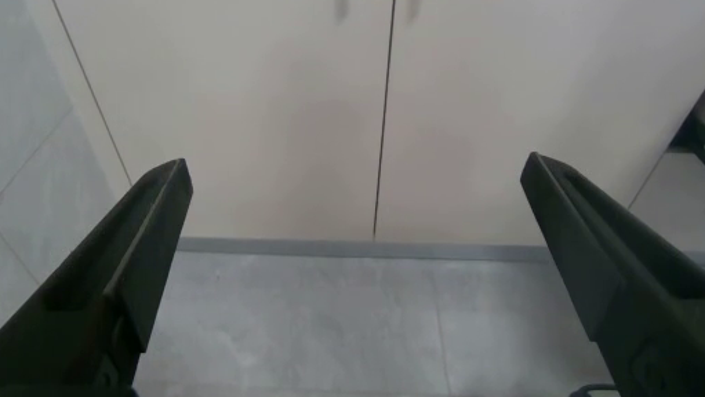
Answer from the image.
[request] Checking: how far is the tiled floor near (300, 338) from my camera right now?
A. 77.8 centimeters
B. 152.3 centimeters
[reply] A
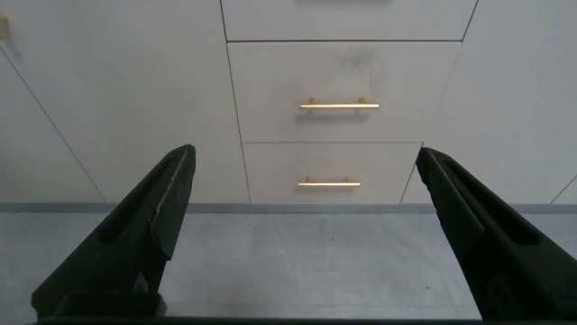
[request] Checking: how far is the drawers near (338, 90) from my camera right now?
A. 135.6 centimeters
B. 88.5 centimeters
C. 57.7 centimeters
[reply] C
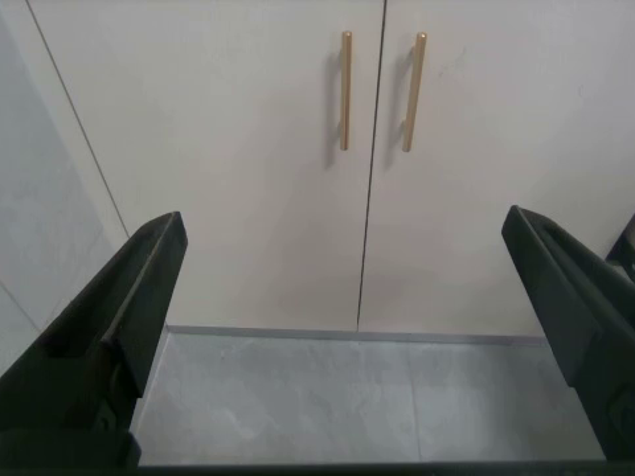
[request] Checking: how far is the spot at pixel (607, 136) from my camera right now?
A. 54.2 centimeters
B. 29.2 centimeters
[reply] A
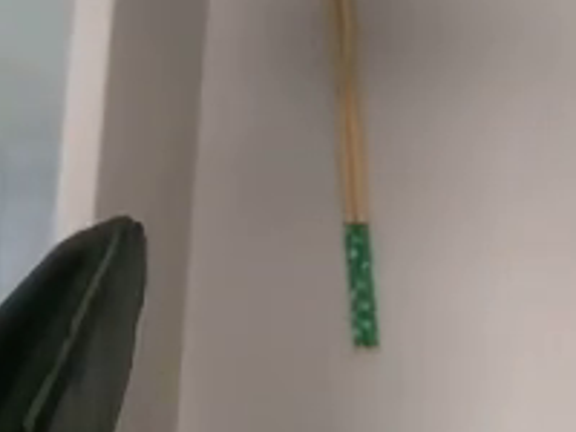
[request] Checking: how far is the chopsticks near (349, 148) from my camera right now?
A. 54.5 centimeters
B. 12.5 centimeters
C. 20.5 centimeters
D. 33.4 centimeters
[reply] A
